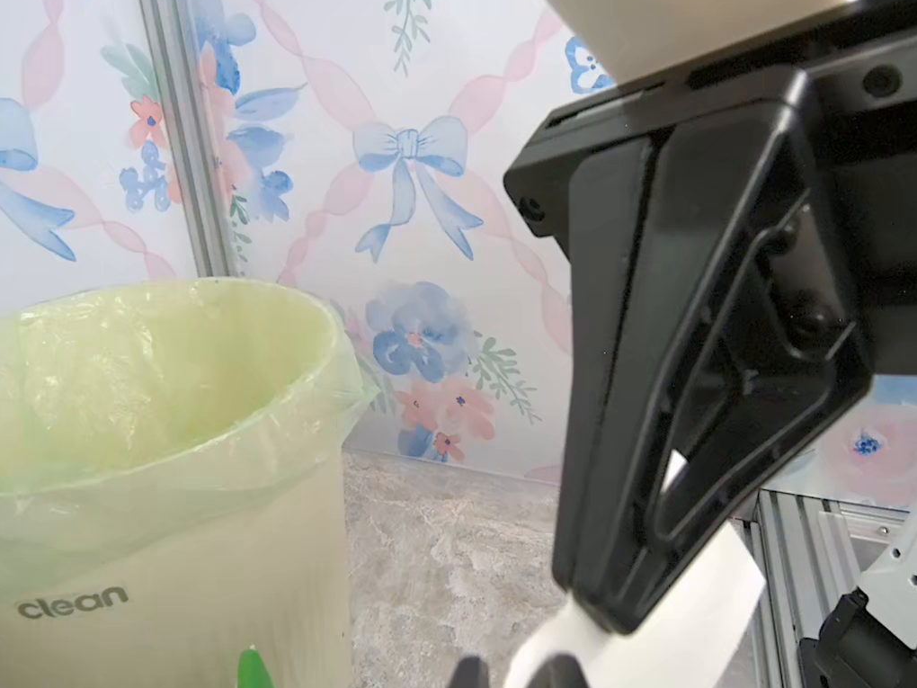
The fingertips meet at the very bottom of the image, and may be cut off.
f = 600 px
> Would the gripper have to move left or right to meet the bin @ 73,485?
left
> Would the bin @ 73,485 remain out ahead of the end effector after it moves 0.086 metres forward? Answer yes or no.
yes
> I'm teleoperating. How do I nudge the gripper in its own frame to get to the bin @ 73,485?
left 0.203 metres; down 0.093 metres; forward 0.156 metres
